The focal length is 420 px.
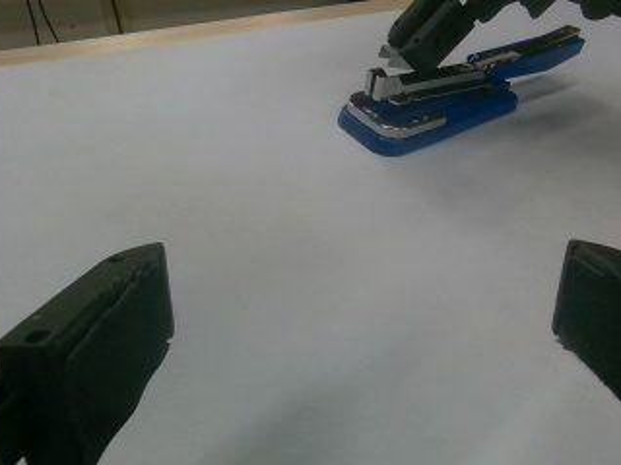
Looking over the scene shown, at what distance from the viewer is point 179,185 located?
226mm

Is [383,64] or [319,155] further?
[383,64]

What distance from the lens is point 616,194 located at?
0.788 ft

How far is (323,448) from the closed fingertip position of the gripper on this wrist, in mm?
66

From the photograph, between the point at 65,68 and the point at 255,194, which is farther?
the point at 65,68

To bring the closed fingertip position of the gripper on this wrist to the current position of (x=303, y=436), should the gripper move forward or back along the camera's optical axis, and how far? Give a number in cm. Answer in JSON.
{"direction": "forward", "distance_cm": 2.4}

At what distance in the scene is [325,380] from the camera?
0.15 m

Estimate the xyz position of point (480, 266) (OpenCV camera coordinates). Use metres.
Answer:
(0.079, 0.016, 0.195)

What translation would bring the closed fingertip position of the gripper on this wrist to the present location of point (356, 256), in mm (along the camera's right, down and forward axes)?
(9, 4, 82)

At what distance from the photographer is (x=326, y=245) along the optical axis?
0.655 feet

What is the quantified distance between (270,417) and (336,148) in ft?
0.55

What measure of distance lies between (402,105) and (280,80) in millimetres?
110

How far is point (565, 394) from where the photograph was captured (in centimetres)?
15.1

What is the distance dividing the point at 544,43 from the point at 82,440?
37.2cm

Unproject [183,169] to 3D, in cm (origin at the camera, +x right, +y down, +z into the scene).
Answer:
(-7.1, -3.5, 23.7)

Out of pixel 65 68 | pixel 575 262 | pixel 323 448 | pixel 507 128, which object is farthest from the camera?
pixel 65 68

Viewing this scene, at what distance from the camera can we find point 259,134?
0.872ft

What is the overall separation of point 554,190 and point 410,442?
0.18 meters

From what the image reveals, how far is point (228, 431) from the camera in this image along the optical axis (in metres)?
0.14

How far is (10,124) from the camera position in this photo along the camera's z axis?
25.9 cm

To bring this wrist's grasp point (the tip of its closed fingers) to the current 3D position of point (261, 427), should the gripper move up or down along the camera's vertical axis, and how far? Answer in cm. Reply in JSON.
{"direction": "down", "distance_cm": 5.7}

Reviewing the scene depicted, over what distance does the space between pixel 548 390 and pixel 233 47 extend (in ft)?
1.12

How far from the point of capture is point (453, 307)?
0.18m

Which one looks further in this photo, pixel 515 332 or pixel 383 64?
pixel 383 64

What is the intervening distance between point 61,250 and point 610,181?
302 millimetres

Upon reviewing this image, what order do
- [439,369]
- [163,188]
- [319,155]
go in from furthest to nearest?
[319,155], [163,188], [439,369]

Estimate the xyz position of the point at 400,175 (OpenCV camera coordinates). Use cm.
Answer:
(5.2, -3.3, 24.2)
